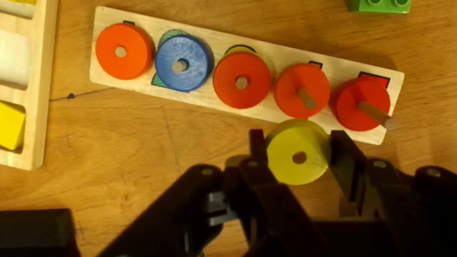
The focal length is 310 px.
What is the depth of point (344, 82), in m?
0.214
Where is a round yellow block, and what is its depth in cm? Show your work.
Position in the image: (285, 166)
Edges: (297, 119), (299, 185)
Size in pixels = sqrt((299 - 297)**2 + (185 - 119)**2) = 66 px
True size ~ 3.5 cm
Depth = focal length * true size / size in pixels = 310 * 3.5 / 66 = 16.4 cm
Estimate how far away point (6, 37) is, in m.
0.226
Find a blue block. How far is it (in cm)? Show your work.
Position in the image: (174, 78)
Edges: (177, 90), (191, 35)
Size in pixels = sqrt((191 - 177)**2 + (90 - 35)**2) = 57 px
True size ~ 3.9 cm
Depth = focal length * true size / size in pixels = 310 * 3.9 / 57 = 21.2 cm
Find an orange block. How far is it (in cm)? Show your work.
Position in the image: (124, 63)
Edges: (96, 42), (152, 60)
Size in pixels = sqrt((152 - 96)**2 + (60 - 42)**2) = 59 px
True size ~ 3.9 cm
Depth = focal length * true size / size in pixels = 310 * 3.9 / 59 = 20.5 cm
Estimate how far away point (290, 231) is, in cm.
8.1
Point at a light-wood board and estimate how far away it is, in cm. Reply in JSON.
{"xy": [262, 112], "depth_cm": 21.8}
